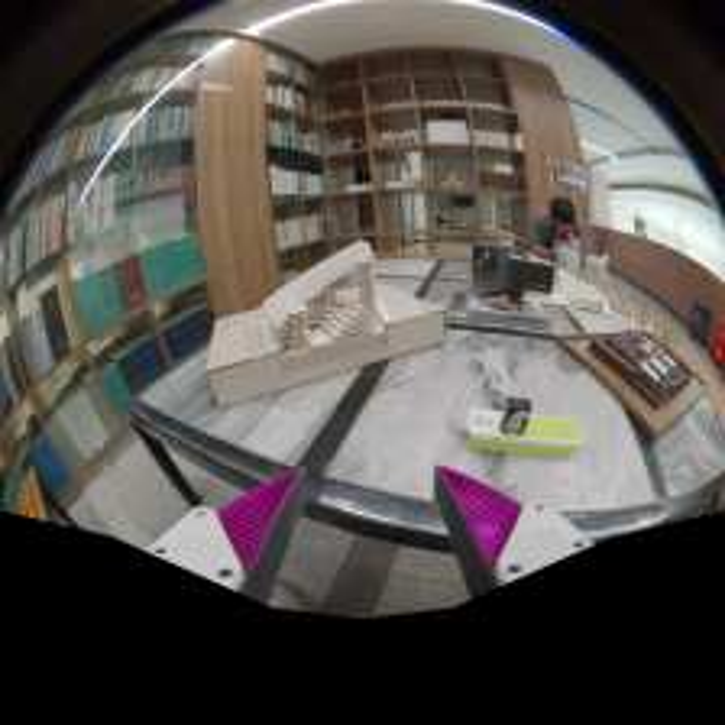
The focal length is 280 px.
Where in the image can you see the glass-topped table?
(390, 438)

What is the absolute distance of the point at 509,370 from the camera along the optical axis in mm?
564

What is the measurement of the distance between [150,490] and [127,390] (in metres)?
0.576

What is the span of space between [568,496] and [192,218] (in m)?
1.981

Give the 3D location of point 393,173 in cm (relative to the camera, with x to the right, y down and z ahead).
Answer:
(39.2, -245.8, 308.0)

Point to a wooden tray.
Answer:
(658,422)

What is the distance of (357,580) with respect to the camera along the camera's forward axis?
55.6 centimetres

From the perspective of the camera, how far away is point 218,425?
1.544 feet

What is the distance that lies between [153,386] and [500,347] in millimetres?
923

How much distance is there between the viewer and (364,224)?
146.49 inches

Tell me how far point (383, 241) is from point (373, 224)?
0.661 metres

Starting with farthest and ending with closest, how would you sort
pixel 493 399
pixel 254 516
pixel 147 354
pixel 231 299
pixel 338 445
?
pixel 231 299 → pixel 147 354 → pixel 493 399 → pixel 338 445 → pixel 254 516

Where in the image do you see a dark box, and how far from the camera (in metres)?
[496, 273], 0.933 metres

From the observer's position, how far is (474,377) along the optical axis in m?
0.554

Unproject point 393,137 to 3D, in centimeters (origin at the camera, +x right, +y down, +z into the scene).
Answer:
(32.3, -240.5, 230.2)

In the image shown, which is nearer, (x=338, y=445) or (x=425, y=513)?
(x=425, y=513)

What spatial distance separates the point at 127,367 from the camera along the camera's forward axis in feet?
3.406

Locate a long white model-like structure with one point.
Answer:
(309,325)

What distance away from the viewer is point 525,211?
2529 millimetres

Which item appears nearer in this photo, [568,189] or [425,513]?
[425,513]

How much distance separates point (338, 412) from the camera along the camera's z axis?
1.614ft
